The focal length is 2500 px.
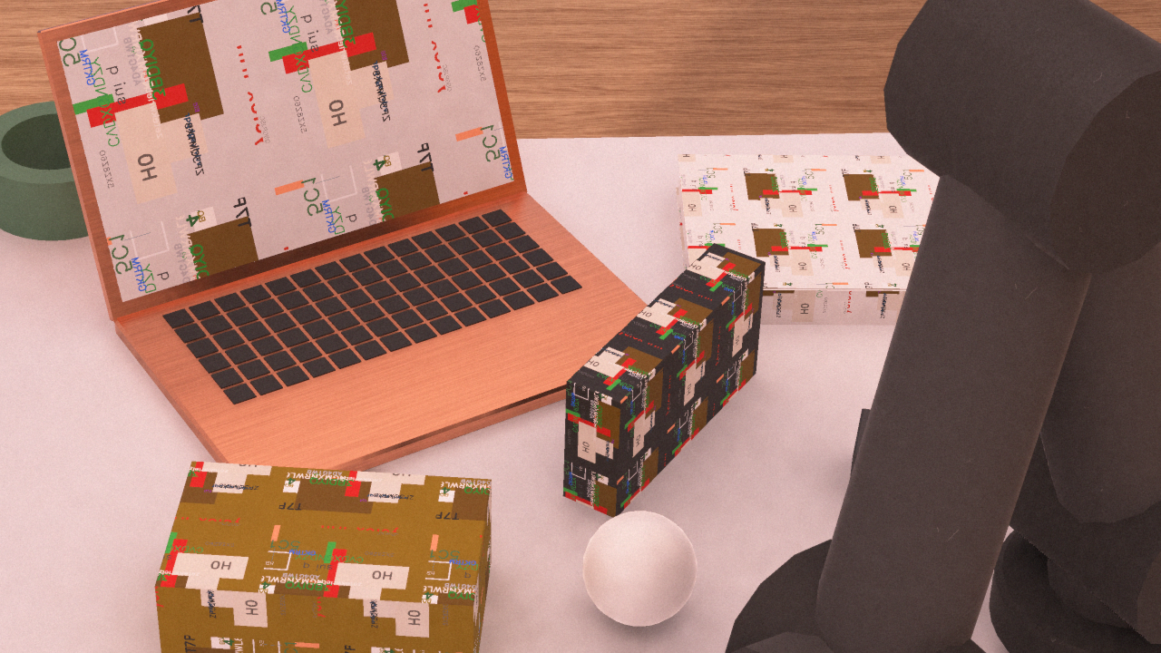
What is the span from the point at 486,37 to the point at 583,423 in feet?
1.261

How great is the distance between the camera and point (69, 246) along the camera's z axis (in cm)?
176.5

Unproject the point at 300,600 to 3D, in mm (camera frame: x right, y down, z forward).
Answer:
(-155, 152, 1383)

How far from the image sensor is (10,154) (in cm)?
180.6

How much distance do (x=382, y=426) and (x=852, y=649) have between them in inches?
16.26

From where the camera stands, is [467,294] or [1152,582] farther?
[467,294]

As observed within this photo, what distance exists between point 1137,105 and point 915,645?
31.5cm

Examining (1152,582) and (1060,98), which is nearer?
(1060,98)

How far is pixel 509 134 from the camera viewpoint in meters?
1.804

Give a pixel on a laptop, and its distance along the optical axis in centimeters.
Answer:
[322,224], 174.1 centimeters

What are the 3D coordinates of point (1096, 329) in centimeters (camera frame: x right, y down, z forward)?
(25.7, 0.2, 124.8)

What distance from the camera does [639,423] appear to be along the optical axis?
1.523 meters

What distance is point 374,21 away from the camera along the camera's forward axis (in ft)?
5.706

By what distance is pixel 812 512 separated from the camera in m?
1.552

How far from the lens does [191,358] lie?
5.390ft

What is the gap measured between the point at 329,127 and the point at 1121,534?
648 millimetres

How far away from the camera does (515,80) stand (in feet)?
11.740

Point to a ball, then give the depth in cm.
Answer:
(639, 569), 142.3 cm

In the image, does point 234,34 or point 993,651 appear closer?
point 993,651
